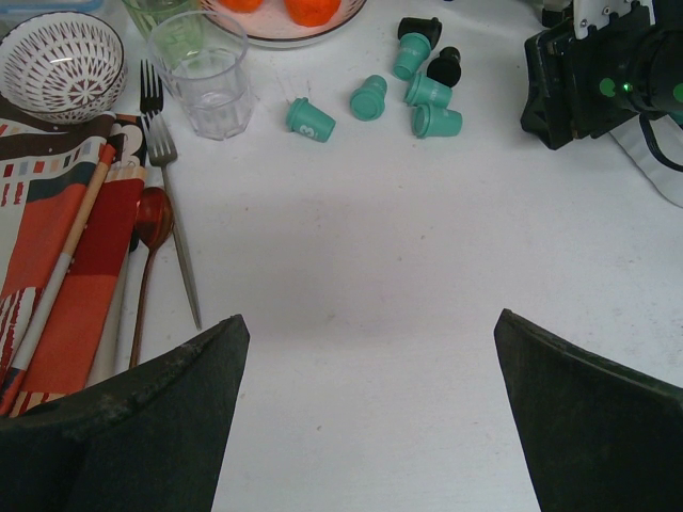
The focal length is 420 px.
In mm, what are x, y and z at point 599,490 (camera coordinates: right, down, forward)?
(52, 47, 84)

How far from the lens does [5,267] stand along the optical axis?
345 millimetres

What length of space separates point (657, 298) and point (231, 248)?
39.7cm

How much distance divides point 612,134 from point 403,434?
1.256 ft

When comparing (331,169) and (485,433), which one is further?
(331,169)

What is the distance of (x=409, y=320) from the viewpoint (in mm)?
364

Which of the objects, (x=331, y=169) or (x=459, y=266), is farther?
(x=331, y=169)

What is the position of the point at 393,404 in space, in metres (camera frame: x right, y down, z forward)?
(0.041, 0.119, 0.337)

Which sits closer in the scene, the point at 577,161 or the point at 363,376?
the point at 363,376

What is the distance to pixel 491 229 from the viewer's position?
0.402m

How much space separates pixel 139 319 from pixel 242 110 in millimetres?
217

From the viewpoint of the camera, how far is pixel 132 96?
17.16 inches

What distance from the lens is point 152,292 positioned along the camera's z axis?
36.2cm

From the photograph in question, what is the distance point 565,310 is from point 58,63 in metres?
0.535

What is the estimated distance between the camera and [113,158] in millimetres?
392

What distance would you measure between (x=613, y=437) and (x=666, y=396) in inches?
0.65

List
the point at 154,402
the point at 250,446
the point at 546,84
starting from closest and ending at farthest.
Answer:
the point at 154,402 → the point at 250,446 → the point at 546,84

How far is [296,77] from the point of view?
0.463 metres

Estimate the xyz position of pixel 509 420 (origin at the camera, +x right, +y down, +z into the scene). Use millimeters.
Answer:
(135, 132, 336)

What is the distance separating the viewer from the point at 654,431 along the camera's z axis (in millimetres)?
69

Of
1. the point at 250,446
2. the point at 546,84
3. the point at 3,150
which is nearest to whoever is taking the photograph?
the point at 250,446

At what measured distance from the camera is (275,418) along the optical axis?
1.081 ft

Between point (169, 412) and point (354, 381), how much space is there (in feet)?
0.881
